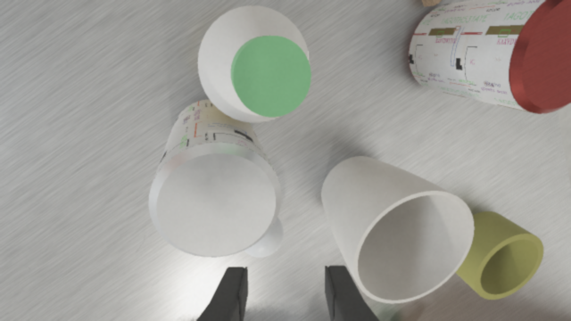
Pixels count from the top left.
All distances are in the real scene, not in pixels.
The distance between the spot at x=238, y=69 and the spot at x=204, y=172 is 5.5 cm.
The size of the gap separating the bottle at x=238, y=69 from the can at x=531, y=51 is 12.2 cm.
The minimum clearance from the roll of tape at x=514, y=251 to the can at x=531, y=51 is 17.0 cm.
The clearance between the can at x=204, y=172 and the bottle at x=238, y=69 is 0.8 cm.
